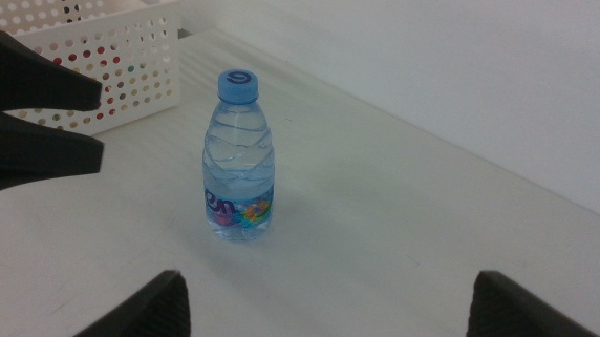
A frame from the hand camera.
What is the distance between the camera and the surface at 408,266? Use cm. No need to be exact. 45 centimeters
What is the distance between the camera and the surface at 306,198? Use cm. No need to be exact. 52 centimeters
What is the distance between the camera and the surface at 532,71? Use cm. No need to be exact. 52 centimeters
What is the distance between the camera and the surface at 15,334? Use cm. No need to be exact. 36 centimeters
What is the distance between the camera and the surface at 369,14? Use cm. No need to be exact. 62 centimeters
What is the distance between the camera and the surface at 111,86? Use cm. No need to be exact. 55 centimeters
